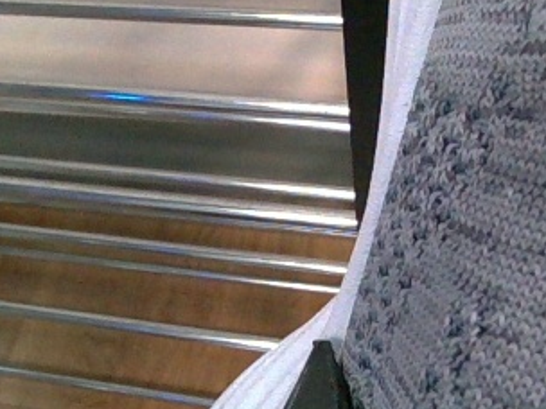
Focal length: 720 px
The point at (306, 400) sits 77 millimeters from the camera.
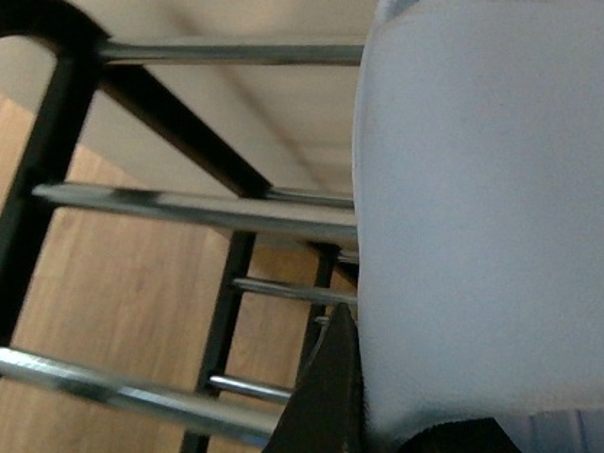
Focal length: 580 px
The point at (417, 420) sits 69 millimeters from the camera.
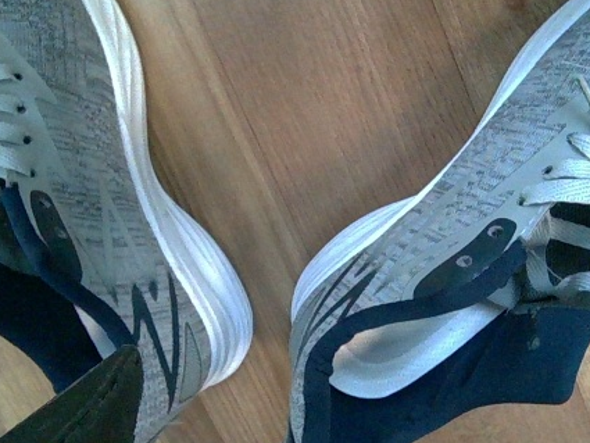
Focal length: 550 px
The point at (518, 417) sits 288 millimeters from the camera.
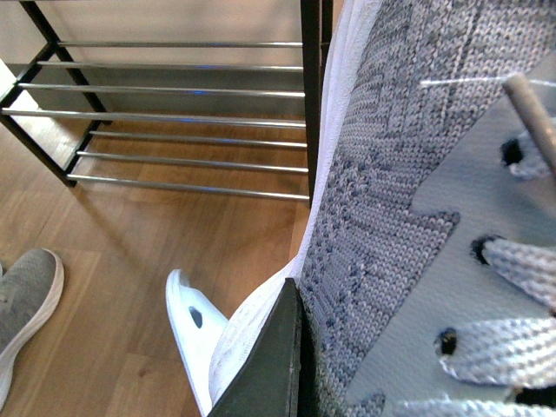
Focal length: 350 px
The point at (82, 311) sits 596 millimeters from the camera.
